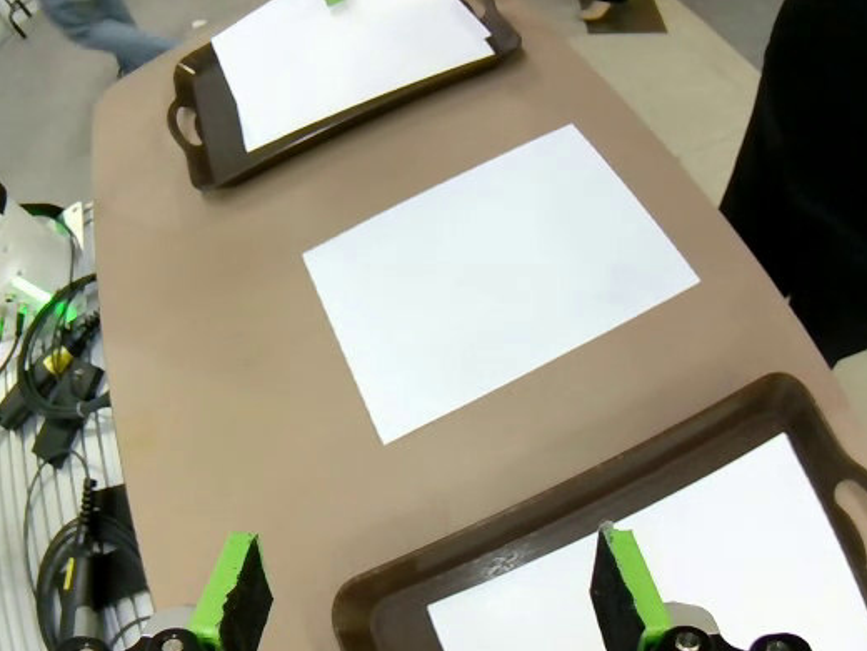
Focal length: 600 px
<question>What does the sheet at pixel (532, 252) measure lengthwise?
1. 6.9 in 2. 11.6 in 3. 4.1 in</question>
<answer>2</answer>
